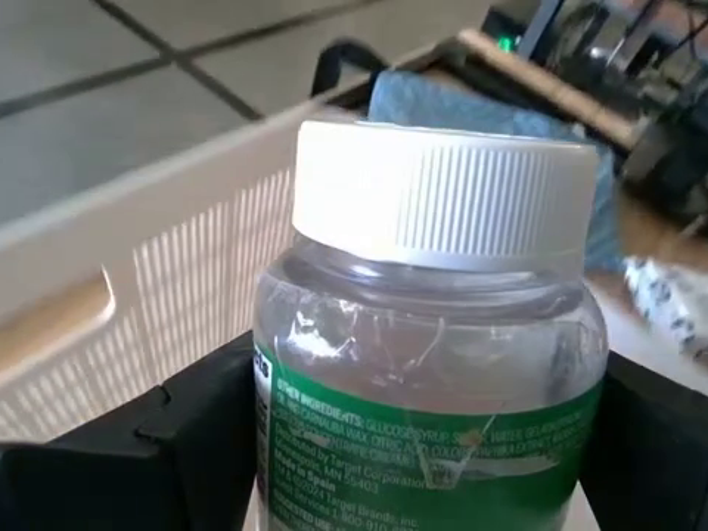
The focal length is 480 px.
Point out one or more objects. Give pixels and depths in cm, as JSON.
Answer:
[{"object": "white cap", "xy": [446, 186], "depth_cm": 6.1}]

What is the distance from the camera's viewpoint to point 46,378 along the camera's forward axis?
16.4 centimetres

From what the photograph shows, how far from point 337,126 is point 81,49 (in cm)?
233.6

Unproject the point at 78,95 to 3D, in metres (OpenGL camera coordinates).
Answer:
(-1.005, 0.623, -1.785)

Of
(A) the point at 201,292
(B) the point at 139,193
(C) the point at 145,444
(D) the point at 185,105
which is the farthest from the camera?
(D) the point at 185,105

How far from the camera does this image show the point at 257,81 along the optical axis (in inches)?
83.23

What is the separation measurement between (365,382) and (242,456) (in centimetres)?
3.6

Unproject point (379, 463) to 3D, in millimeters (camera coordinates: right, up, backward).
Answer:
(4, -27, -64)

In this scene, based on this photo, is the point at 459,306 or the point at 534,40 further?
the point at 534,40

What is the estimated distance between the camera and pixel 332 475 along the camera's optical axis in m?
0.068

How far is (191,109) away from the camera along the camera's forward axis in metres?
1.890

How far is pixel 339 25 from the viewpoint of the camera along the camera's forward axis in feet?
8.633

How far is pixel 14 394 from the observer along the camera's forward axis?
158mm

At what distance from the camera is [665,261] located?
0.550m

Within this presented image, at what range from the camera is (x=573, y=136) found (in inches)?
23.24

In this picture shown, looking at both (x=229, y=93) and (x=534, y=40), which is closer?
(x=534, y=40)

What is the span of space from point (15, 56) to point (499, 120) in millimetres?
2002

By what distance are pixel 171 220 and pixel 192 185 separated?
0.046ft
